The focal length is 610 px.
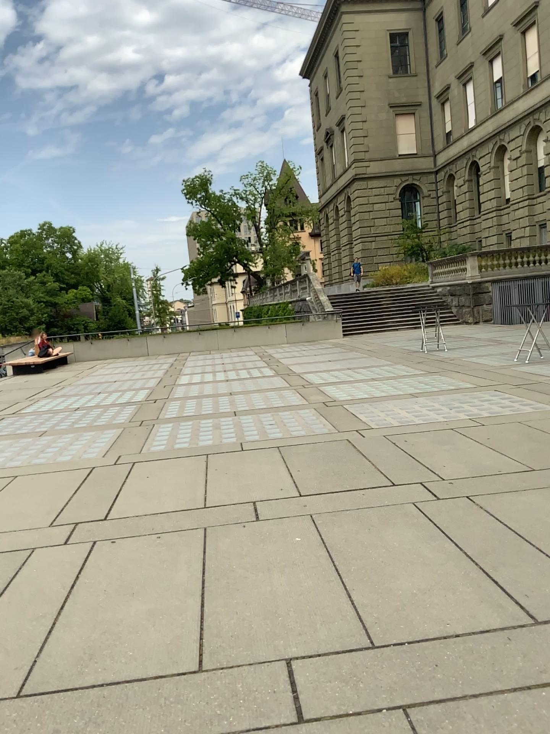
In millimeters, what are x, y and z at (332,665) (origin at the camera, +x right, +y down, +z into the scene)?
(231, 1233, 2504)

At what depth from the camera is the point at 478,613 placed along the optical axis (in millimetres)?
2801

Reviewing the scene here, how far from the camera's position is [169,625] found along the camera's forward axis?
2.93m

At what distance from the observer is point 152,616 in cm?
302

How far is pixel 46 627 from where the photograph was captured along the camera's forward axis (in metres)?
2.99

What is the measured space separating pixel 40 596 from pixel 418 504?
2490 millimetres

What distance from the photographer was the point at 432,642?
8.54 ft

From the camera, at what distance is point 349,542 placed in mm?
3734

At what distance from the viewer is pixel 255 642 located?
272 centimetres

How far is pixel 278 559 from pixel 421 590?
884 millimetres

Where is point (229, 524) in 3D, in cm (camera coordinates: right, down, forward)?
(-32, 110, 420)

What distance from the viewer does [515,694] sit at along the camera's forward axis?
7.36 ft

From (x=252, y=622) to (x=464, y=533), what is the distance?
153 cm

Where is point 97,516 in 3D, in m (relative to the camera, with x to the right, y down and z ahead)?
(-1.34, 1.13, 4.57)

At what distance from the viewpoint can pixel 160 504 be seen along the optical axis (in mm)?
4738
